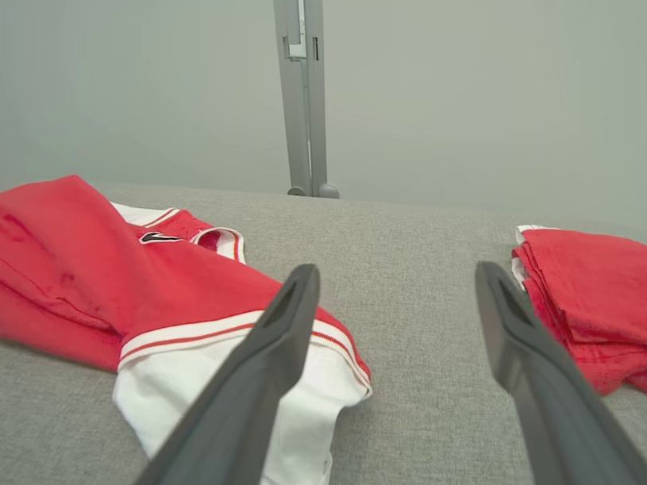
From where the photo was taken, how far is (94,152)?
74.3 cm

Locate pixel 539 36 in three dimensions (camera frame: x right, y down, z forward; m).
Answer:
(0.305, -0.294, 0.511)

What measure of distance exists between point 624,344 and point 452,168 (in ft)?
1.50

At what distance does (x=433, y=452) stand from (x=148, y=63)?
0.68m

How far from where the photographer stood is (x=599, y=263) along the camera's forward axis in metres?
0.26

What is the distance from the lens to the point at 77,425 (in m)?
0.22

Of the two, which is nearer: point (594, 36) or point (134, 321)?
point (134, 321)

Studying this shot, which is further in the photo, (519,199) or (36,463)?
(519,199)

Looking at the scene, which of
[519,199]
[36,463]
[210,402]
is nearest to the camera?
[210,402]

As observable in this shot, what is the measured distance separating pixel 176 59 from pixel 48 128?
0.933 feet

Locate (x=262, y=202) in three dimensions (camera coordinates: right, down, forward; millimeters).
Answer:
(-63, -42, 424)

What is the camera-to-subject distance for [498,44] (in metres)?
0.53

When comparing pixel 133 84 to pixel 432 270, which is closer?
pixel 432 270

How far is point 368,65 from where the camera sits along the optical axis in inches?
22.98

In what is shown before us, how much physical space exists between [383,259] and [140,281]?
0.18 m

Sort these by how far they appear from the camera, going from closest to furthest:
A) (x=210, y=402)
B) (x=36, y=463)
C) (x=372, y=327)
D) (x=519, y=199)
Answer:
(x=210, y=402), (x=36, y=463), (x=372, y=327), (x=519, y=199)

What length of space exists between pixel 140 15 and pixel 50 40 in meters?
0.16

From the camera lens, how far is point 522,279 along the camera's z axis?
300 mm

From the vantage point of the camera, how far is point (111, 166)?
2.466ft

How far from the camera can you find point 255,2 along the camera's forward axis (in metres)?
0.57

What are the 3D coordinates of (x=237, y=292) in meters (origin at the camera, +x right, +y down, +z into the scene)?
(-0.052, 0.031, 0.251)

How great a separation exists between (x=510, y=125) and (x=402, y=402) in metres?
0.52

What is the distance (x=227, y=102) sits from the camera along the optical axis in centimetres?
65.5
